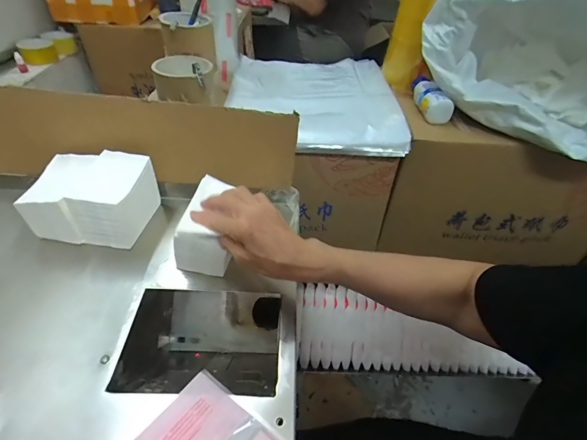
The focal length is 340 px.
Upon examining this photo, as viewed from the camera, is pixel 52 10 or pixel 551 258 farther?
pixel 52 10

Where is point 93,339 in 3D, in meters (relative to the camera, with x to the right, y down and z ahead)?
(-0.228, 0.137, 0.384)

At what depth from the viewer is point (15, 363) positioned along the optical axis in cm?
36.0

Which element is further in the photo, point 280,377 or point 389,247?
point 389,247

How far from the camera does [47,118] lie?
464mm

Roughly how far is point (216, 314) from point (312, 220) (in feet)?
0.953

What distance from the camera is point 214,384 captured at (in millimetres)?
353

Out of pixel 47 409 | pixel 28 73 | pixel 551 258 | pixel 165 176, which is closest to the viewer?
pixel 47 409

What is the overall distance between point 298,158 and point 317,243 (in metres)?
0.276

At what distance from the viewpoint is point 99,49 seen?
1095mm

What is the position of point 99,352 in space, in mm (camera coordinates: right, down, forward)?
(-216, 148, 376)

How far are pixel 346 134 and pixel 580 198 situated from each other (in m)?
0.476

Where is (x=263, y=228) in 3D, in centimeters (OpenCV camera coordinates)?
(-3.3, 0.9, 36.9)

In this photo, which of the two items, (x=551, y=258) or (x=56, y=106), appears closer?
(x=56, y=106)

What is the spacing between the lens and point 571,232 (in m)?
0.731

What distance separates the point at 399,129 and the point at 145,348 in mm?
553

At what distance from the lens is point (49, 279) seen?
431 mm

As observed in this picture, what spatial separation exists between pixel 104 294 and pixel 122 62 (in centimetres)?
99.5

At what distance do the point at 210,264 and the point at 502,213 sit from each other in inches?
24.40

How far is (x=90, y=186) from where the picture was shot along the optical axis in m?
0.431

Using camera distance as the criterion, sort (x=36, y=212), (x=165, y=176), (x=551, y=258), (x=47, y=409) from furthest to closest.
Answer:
(x=551, y=258), (x=165, y=176), (x=36, y=212), (x=47, y=409)

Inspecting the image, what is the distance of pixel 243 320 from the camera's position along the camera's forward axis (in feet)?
1.817

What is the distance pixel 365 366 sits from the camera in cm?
47.6
